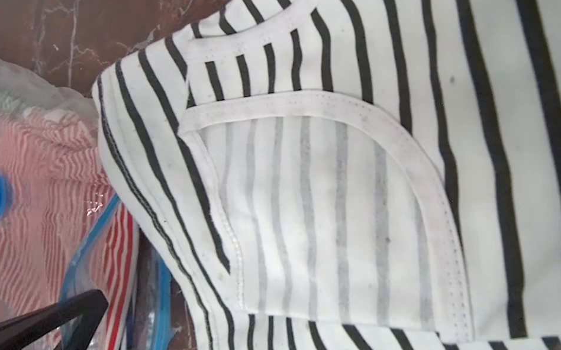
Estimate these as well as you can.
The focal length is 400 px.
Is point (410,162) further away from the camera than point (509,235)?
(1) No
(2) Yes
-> 2
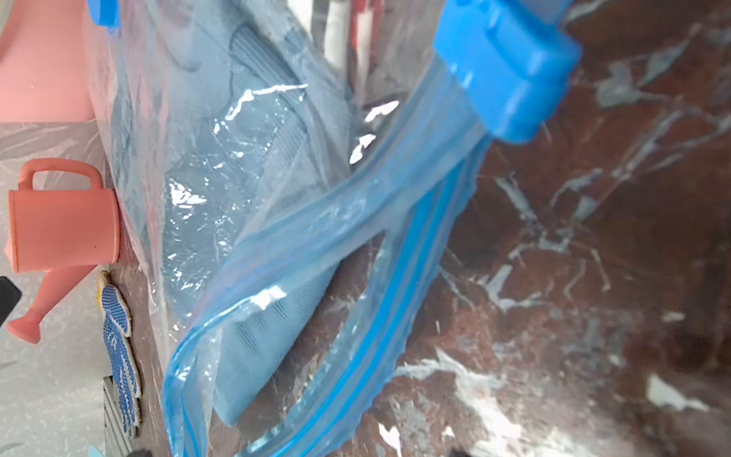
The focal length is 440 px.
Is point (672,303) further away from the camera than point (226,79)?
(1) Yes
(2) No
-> 2
